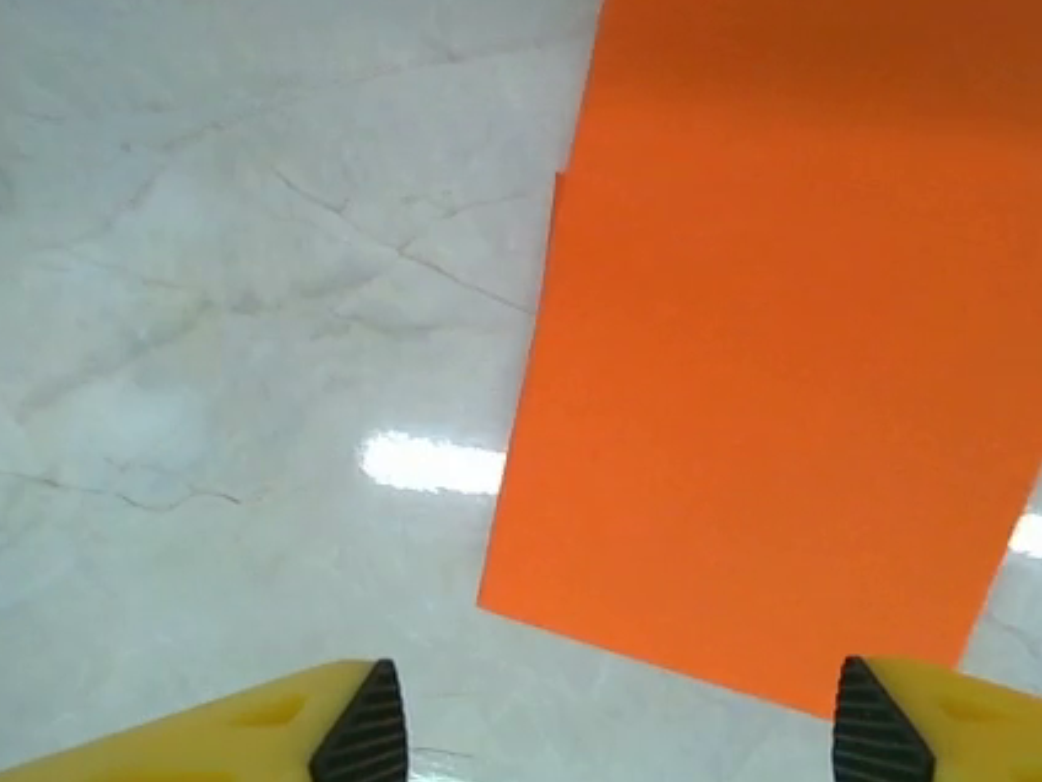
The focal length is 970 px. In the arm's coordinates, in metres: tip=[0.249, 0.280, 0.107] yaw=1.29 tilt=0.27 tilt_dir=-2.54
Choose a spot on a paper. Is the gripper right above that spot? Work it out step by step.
Paper: at (885, 217)
Where the gripper would land: (723, 383)
Gap right in the image ~ 0.028 m
Gap up in the image ~ 0.033 m
Image right, in the arm's axes = (cos(yaw), sin(yaw)) = (cos(1.29), sin(1.29)) = (0.277, 0.961)
Image up, in the arm's axes = (-sin(yaw), cos(yaw)) = (-0.961, 0.277)
Move = gap right * image right + gap up * image up = 0.028 * (0.277, 0.961) + 0.033 * (-0.961, 0.277) = (-0.024, 0.036) m
New position = tip + move = (0.249, 0.280) + (-0.024, 0.036) = (0.225, 0.316) m
Length of the move = sqrt((-0.024)**2 + 0.036**2) = 0.043 m
Lined up (within 0.02 m)? 0.043 >= 0.02, so no
